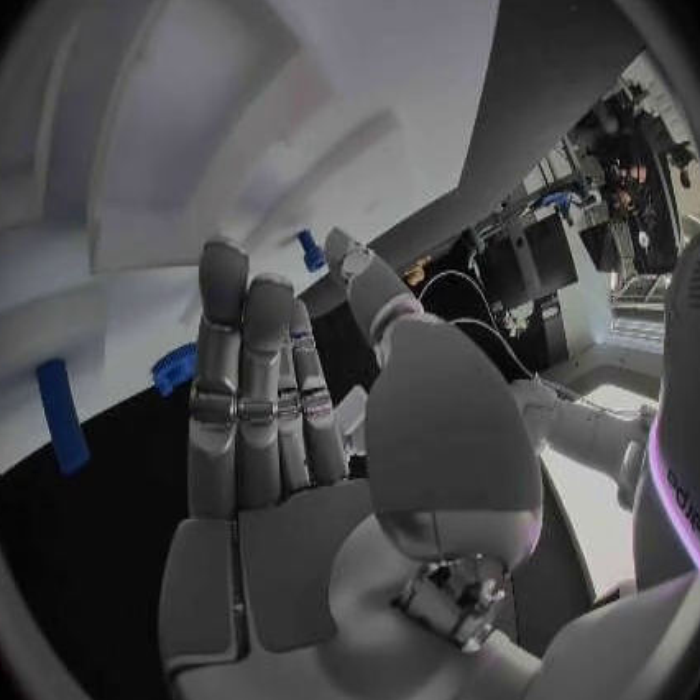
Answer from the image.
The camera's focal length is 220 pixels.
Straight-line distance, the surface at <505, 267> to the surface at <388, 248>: 98.5 centimeters.
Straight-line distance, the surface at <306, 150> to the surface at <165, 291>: 9.6 centimeters.
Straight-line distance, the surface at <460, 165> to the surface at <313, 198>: 13.4 centimeters.
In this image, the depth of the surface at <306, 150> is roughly 7.3 centimeters.
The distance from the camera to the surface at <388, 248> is 33.2 centimeters.
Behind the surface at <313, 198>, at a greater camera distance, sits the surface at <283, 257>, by 4.8 centimeters.
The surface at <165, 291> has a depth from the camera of 9.5 centimeters.
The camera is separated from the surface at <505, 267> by 94.4 centimeters.
